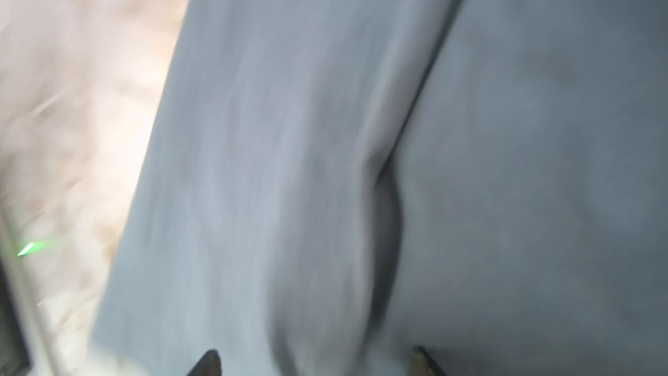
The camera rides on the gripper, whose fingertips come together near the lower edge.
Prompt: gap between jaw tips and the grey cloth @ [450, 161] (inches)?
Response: It measures 2.8 in.

